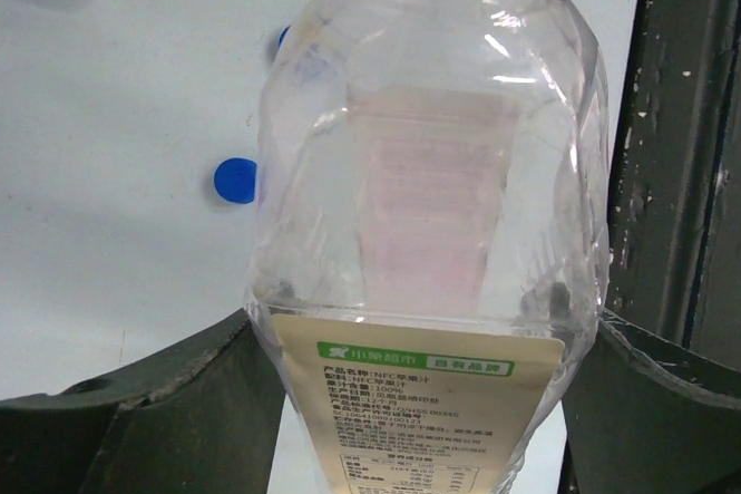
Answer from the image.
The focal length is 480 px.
In reality, the blue cap at x=235, y=173 is 1 in wide.
From where the picture was taken, the blue cap at x=235, y=173 is about 12 in away.
